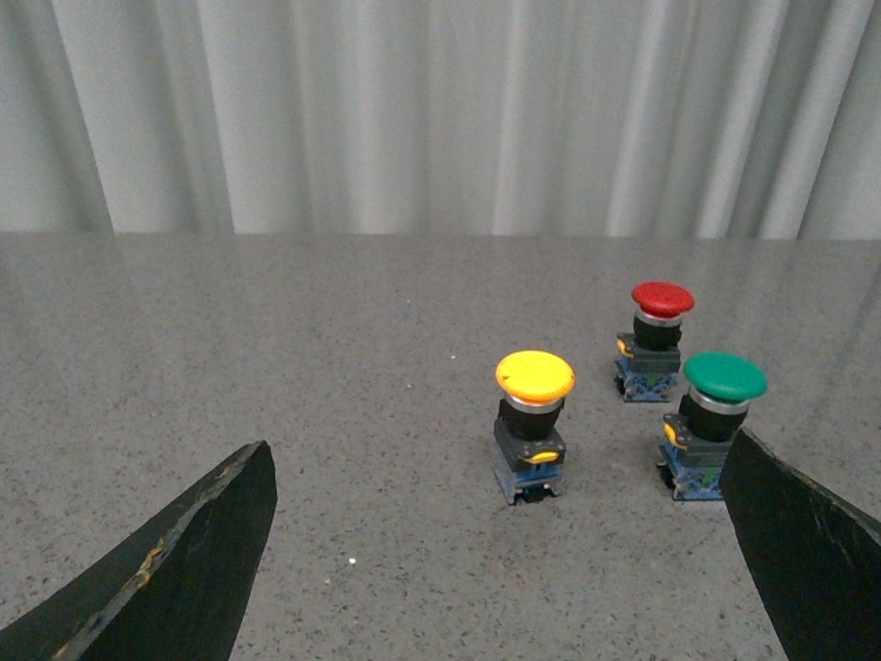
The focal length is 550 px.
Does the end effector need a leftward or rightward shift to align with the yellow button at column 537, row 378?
right
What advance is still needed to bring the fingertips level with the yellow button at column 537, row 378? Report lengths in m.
0.143 m
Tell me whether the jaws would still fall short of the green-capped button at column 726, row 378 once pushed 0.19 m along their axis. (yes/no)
no
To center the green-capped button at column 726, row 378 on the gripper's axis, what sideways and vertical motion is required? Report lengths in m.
right: 0.130 m, down: 0.080 m
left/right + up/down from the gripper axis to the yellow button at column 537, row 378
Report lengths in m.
right: 0.038 m, down: 0.080 m
